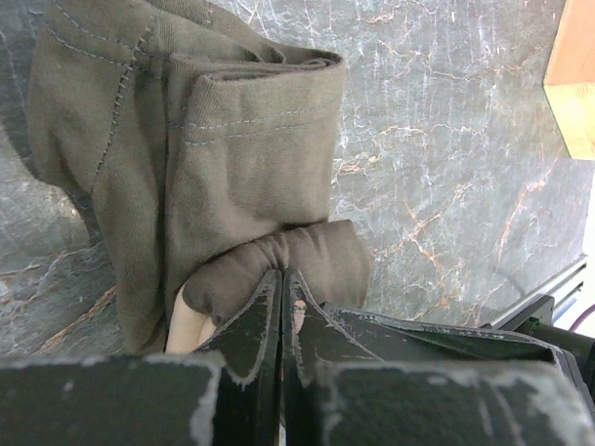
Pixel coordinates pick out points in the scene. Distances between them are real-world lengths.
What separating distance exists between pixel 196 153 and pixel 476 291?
29.2cm

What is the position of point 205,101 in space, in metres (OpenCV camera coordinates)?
(-0.025, -0.033, 0.114)

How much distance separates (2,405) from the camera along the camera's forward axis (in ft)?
0.10

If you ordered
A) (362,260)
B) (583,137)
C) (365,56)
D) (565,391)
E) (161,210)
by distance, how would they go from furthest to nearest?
(583,137) → (365,56) → (362,260) → (161,210) → (565,391)

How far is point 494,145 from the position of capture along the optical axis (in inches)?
12.67

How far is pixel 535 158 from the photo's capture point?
398mm

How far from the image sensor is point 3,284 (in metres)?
0.11

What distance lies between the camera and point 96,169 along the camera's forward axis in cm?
11.3

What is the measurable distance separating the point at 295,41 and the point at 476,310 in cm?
27.7

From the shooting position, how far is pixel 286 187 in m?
0.15

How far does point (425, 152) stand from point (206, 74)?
0.17m

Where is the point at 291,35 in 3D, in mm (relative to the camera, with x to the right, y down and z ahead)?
(-2, -72, 163)

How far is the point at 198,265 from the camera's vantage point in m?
0.13

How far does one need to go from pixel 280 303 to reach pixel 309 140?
0.06m

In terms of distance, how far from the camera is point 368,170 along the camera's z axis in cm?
21.2

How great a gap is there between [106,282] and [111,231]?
0.055 ft

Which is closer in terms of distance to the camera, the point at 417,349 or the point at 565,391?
the point at 565,391

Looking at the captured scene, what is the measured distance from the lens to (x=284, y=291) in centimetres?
12.3

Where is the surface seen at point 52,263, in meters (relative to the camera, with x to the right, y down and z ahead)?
(-0.068, 0.011, 0.114)

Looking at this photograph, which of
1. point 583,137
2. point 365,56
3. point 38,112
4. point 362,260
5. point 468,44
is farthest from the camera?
point 583,137

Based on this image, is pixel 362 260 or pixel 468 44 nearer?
pixel 362 260

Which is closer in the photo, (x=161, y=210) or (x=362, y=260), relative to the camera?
(x=161, y=210)

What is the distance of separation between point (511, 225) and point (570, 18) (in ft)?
0.63
